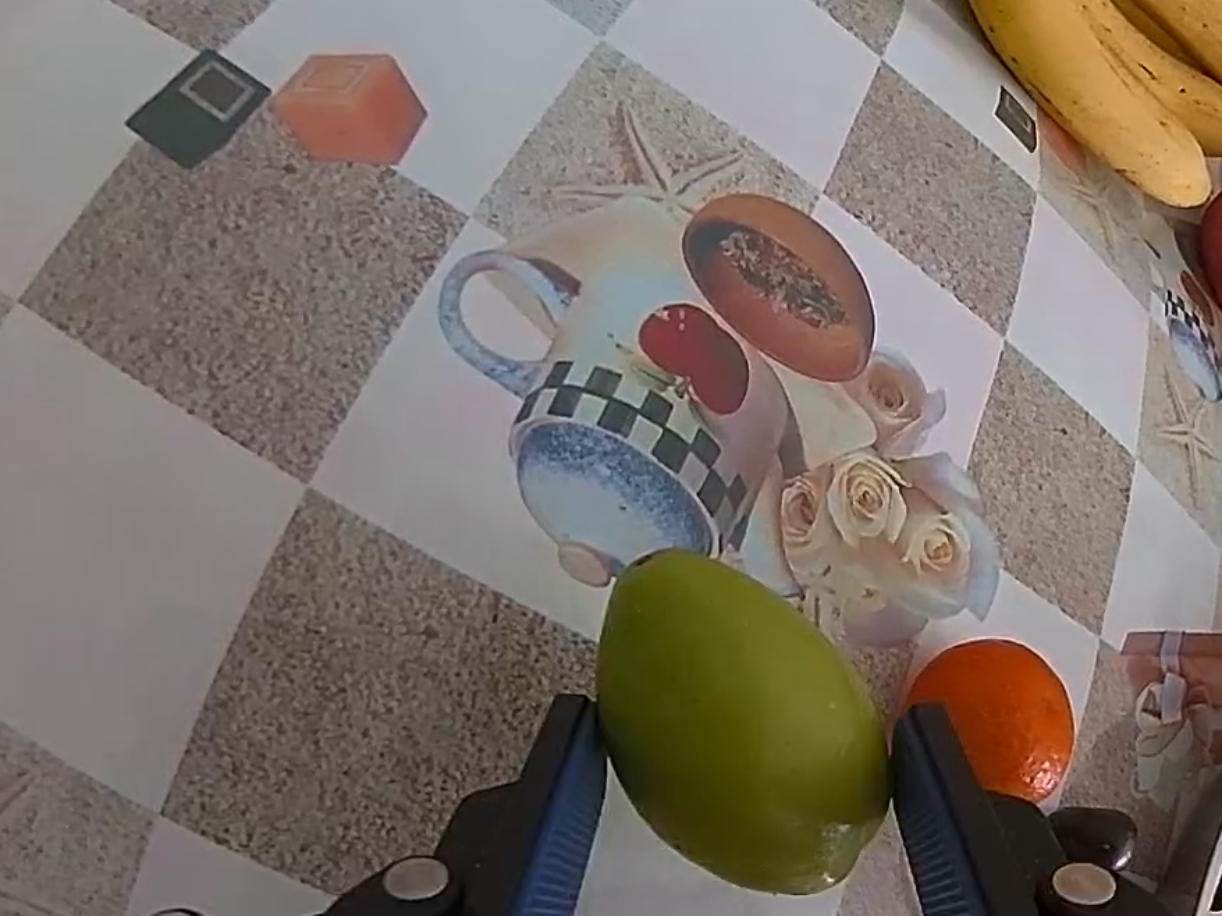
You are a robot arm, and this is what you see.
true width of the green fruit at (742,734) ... 2 inches.
